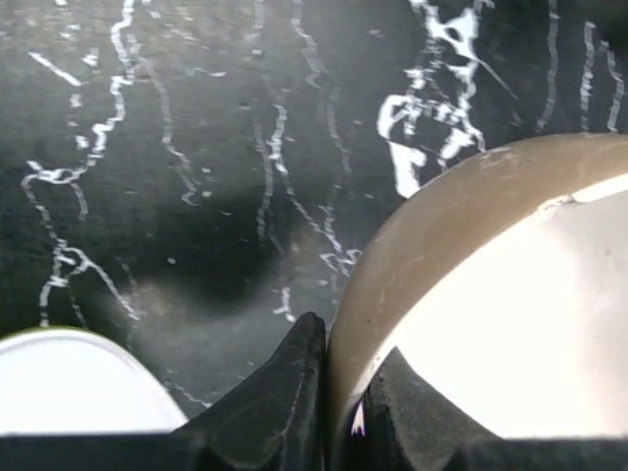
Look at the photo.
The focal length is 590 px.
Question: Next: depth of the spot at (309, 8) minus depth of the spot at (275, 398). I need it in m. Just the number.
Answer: 0.151

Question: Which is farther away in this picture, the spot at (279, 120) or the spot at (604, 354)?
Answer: spot at (279, 120)

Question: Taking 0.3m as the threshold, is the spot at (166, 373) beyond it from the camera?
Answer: no

